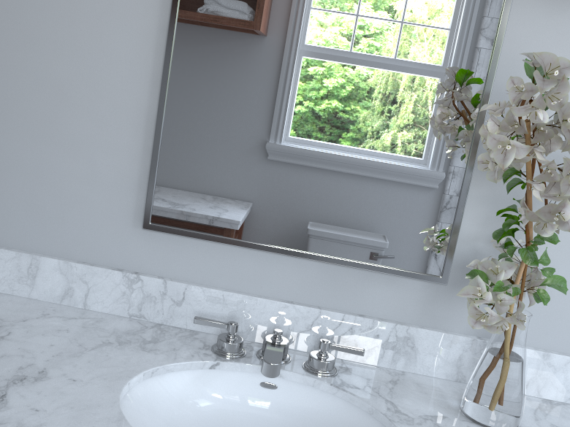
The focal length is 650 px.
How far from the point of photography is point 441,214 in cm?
142

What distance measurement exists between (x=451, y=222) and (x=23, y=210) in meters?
0.98

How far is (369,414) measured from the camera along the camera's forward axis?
1.31 m

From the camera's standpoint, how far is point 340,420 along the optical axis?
1.35 metres

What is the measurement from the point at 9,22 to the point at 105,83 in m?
0.25

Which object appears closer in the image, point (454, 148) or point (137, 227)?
point (454, 148)

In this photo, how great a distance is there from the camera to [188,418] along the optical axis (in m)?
1.33

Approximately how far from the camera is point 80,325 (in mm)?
1427

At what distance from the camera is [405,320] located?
1.50m

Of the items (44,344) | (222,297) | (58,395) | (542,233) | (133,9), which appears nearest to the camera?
(58,395)

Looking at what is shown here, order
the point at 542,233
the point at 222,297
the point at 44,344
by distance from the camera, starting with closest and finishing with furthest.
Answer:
the point at 542,233 < the point at 44,344 < the point at 222,297

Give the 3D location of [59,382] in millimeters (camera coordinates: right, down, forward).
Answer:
(-412, 310, 1169)

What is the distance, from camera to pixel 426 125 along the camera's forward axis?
1.39m

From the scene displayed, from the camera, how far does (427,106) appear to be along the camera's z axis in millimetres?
1378

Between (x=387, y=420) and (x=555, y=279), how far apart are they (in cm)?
42

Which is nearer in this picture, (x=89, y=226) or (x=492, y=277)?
(x=492, y=277)

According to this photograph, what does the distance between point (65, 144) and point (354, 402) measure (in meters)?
0.86

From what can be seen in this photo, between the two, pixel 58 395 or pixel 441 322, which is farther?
pixel 441 322

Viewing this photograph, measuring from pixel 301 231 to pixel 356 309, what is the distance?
0.75ft

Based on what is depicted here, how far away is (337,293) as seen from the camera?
4.90 ft

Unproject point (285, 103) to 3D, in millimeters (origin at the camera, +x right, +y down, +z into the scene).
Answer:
(0, -238, 1395)

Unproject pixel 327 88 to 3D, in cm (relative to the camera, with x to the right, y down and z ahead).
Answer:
(9, -27, 138)

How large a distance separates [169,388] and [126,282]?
298mm
